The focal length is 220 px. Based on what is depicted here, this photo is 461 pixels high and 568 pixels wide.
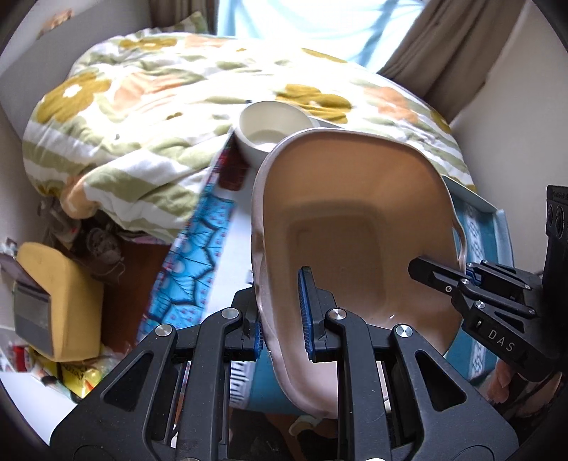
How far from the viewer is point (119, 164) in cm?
37.7

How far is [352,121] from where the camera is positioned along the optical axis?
621 mm

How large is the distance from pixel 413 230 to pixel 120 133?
0.654m

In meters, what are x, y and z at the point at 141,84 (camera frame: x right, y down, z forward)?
(-0.482, -0.446, 0.501)

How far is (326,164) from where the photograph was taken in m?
0.122

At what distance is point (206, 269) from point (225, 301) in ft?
0.124

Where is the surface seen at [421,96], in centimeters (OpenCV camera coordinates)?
(80.7, -71.7, 93.9)

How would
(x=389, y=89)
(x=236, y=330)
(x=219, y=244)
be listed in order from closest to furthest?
(x=236, y=330) → (x=219, y=244) → (x=389, y=89)

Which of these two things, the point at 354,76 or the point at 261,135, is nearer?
the point at 261,135

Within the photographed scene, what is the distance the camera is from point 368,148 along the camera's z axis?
0.118m

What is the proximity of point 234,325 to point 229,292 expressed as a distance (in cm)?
13.6

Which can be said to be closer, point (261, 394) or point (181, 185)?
point (261, 394)

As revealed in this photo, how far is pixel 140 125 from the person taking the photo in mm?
463

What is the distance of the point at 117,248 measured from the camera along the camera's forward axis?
0.744 meters

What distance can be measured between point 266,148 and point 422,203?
0.693 ft

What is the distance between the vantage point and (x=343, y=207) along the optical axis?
0.500ft

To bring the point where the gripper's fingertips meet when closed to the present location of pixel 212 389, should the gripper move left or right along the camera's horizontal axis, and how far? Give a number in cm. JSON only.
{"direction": "left", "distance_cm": 2.0}

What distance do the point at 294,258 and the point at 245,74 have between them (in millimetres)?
738

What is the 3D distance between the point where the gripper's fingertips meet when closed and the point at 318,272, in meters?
0.026

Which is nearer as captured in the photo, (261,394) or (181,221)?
(261,394)

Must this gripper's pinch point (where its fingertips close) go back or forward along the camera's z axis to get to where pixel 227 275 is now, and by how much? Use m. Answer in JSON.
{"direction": "forward", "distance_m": 0.076}

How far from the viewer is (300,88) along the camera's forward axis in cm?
63.1

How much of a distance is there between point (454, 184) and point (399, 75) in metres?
0.969

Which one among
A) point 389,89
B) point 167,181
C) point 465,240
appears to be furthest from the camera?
point 389,89

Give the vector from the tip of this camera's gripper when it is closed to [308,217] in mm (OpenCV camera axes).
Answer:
(16, -35, 16)

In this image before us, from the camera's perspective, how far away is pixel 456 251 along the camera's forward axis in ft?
0.386

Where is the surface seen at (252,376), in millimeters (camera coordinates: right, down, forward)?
(-31, 153, 166)
